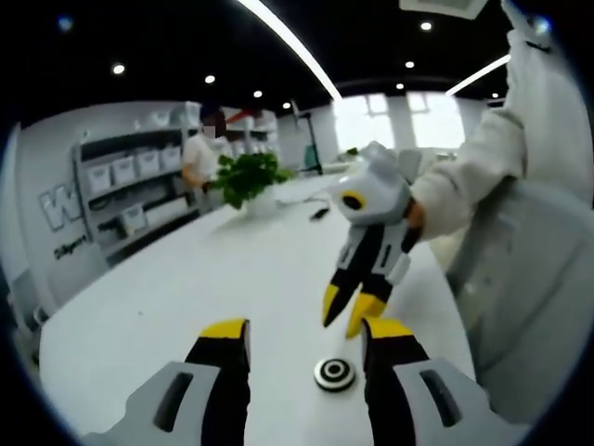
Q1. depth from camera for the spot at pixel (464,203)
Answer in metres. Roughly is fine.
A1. 0.21m

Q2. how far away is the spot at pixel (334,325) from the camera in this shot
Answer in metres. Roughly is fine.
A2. 0.24m

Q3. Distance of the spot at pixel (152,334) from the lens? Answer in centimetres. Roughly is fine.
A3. 25cm

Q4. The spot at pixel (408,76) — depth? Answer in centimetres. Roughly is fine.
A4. 303cm

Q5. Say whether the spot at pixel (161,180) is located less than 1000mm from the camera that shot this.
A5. Nope

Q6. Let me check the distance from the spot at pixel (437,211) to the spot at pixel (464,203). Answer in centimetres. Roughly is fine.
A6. 6cm

